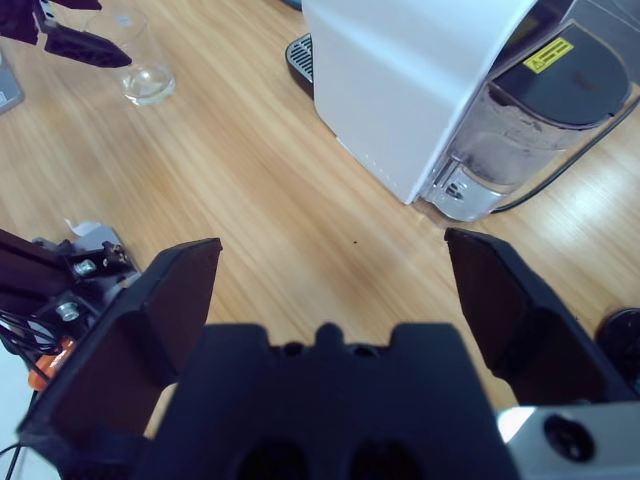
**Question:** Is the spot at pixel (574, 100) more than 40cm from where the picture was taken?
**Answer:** No

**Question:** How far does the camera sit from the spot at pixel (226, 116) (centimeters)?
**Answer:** About 38.2cm.

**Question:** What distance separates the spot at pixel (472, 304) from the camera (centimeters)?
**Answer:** I'd say 10.2cm.

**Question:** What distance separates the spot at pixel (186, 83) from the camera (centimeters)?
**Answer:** That's 39.9cm.

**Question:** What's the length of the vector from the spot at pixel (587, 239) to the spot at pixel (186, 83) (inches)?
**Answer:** It comes to 21.1in.

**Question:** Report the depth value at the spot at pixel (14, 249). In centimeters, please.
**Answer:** About 21.7cm.

